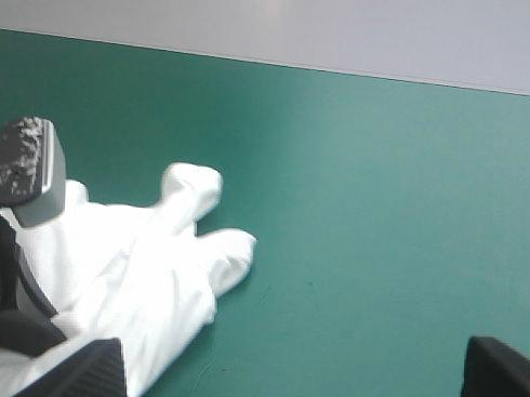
The T-shirt at <151, 275>, relative to the gripper: left side or right side? left
If the end effector travels 70 centimetres straight along where it's pointed, does it stop short of the T-shirt at <151, 275>? Yes or no? No
